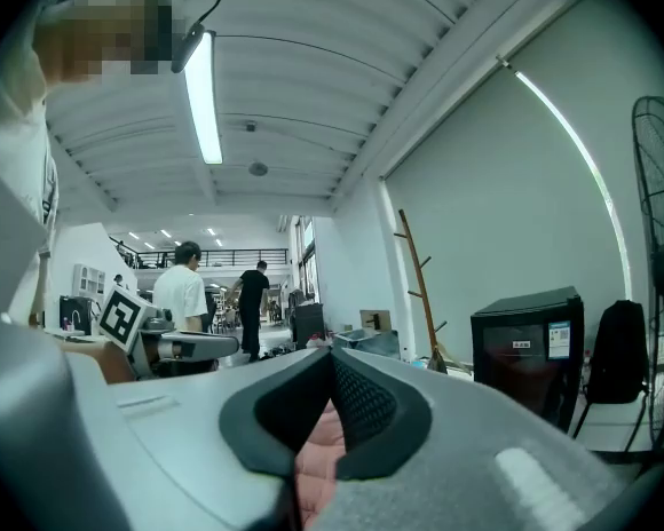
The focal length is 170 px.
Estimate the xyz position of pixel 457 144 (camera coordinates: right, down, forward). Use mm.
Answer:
(1005, -966, 1029)

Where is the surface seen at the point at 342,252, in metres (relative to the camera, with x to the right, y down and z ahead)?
(0.168, -0.204, 2.646)

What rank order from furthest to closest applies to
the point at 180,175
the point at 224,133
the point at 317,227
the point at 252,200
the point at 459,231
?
1. the point at 317,227
2. the point at 252,200
3. the point at 180,175
4. the point at 224,133
5. the point at 459,231

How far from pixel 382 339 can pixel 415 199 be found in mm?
1378

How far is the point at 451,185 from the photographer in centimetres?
115.4

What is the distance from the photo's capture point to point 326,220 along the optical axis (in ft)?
10.508

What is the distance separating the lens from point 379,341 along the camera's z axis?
148.4 centimetres

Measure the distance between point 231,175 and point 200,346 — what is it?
2429 mm

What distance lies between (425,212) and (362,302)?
1.297 m

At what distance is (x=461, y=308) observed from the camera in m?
1.137

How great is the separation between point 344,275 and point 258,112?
2277mm

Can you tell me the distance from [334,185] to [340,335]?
213.9 cm

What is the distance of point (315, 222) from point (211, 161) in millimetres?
2642

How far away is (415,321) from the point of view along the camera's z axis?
5.240 feet

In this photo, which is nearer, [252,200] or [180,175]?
[180,175]

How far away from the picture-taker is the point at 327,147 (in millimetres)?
1774

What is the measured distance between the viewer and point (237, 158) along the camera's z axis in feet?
5.460

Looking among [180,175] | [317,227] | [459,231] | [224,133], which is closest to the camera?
[459,231]

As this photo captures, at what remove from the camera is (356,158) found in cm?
194.7

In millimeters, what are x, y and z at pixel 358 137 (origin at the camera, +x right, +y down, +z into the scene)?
(307, -1449, 1682)

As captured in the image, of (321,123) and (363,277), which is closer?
(321,123)

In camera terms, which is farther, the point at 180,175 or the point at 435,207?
the point at 180,175

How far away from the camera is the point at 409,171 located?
1.562 meters
